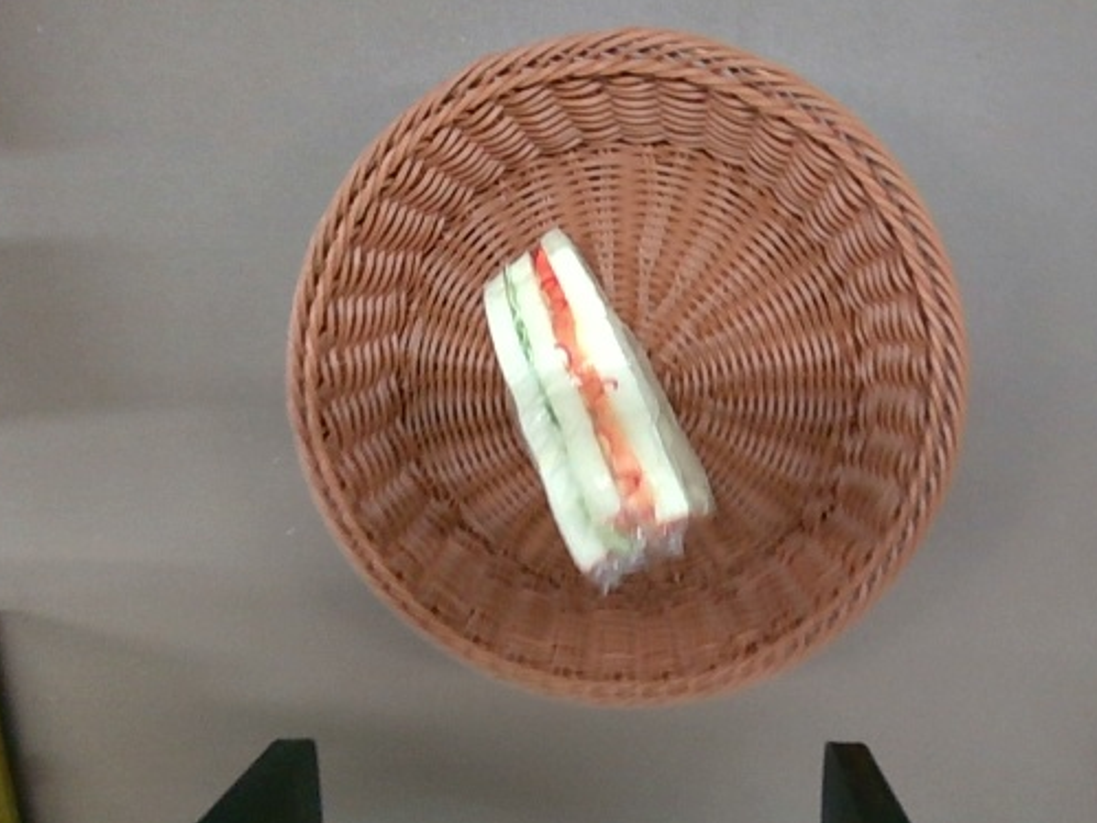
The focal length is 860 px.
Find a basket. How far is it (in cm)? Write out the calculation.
Location: (418, 247)
Opposite edges: (320, 230), (937, 504)
Size in the image = √((937 − 320)² + (504 − 230)²) = 675 px
True size ≈ 28.6 cm
Depth = focal length × true size ÷ size in the image = 860 × 28.6 ÷ 675 = 36.4 cm
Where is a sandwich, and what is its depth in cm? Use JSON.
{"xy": [594, 414], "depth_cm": 32.5}
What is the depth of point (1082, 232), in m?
0.399
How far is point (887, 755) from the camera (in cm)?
47.9
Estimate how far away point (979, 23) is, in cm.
37.5
